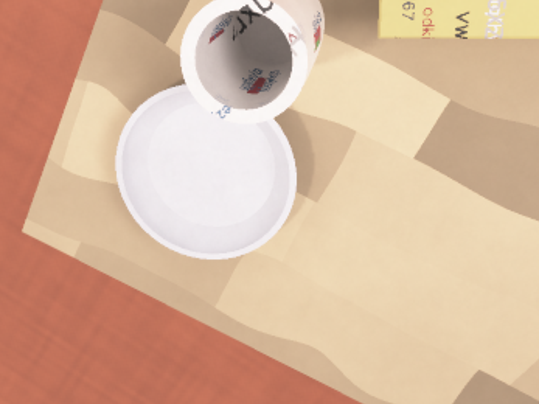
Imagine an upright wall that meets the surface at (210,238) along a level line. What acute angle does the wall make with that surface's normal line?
about 50 degrees
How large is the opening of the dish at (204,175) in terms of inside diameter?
about 6.8 cm
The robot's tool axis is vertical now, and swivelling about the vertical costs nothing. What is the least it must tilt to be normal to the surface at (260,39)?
about 0 degrees
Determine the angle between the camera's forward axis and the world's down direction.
about 24 degrees
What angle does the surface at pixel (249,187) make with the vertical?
about 90 degrees
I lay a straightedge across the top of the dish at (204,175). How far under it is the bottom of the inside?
about 1.1 cm
